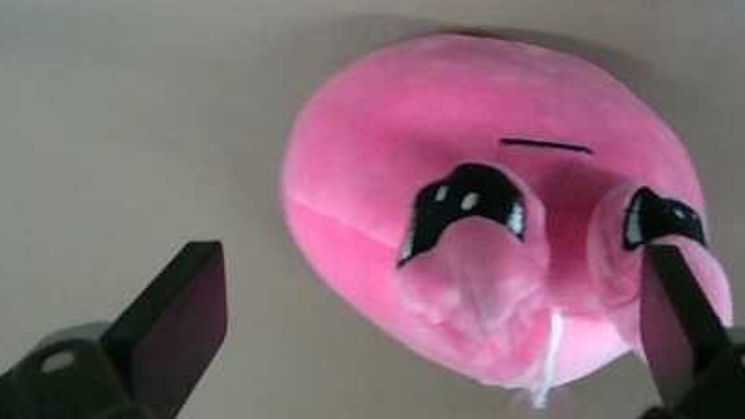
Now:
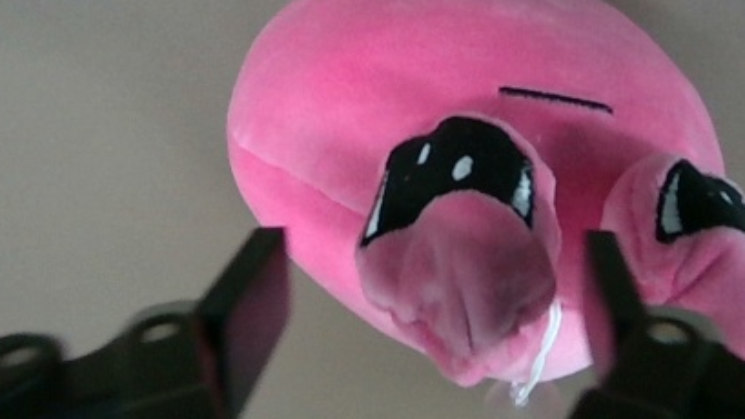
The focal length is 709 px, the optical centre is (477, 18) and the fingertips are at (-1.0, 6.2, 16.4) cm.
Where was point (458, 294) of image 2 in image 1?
[470, 294]
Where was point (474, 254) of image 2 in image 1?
[480, 263]
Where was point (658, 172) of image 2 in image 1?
[624, 197]
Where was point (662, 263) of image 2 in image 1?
[627, 266]
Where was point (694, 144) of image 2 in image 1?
[665, 177]
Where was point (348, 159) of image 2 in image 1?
[384, 204]
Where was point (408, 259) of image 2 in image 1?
[433, 274]
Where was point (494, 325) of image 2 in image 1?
[498, 313]
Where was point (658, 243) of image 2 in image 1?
[625, 251]
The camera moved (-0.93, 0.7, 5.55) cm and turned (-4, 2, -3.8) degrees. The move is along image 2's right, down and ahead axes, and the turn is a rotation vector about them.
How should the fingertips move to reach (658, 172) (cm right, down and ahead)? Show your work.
Same point in image 1: (624, 197)
Lens distortion: small
Corrected for the turn = (624, 197) rotated by (4, -2, 3.8) degrees = (586, 153)
Shift in x = 586 - 658 = -72 px
Pixels from centre = 586 - 477 = 109 px
Depth = (focal length * move right - pixels from centre * move ahead) / shift = (709 * (-0.93) - 109 * 5.55) / (-72) = (-659.37 - 604.95) / (-72) = -1264.32 / (-72) = 17.6 cm
Right of the camera = (x - centre x) * depth / focal length = (658 - 477) * 17.6 / 709 = 4.5 cm
Down from the camera = (y - centre y) * depth / focal length = (172 - 18) * 17.6 / 709 = 3.8 cm
From the fingertips = (right, down, depth) - fingertips = (4.5, 3.8, 17.6) - (-1.0, 6.2, 16.4) = (5.5, -2.4, 1.2) cm
Would the fingertips close on that exact spot? no
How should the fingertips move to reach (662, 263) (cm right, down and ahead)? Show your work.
Same point in image 1: (627, 266)
Lens distortion: small
Corrected for the turn = (627, 266) rotated by (4, -2, 3.8) degrees = (584, 219)
Shift in x = 584 - 662 = -78 px
Pixels from centre = 584 - 477 = 107 px
Depth = (focal length * move right - pixels from centre * move ahead) / shift = (709 * (-0.93) - 107 * 5.55) / (-78) = (-659.37 - 593.85) / (-78) = -1253.22 / (-78) = 16.1 cm
Right of the camera = (x - centre x) * depth / focal length = (662 - 477) * 16.1 / 709 = 4.2 cm
Down from the camera = (y - centre y) * depth / focal length = (263 - 18) * 16.1 / 709 = 5.6 cm
From the fingertips = (right, down, depth) - fingertips = (4.2, 5.6, 16.1) - (-1.0, 6.2, 16.4) = (5.2, -0.6, -0.3) cm
Would the fingertips close on that exact spot? no
